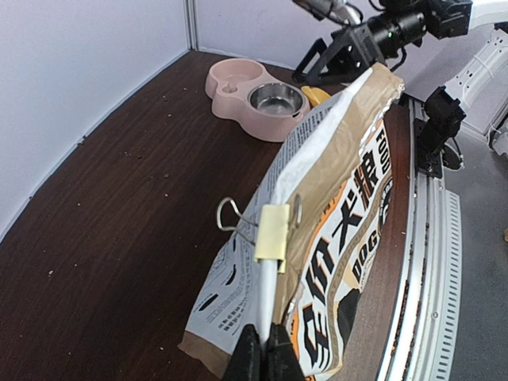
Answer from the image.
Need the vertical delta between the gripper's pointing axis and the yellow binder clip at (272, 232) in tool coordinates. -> up: 1.3 inches
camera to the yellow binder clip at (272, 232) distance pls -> 4.0 inches
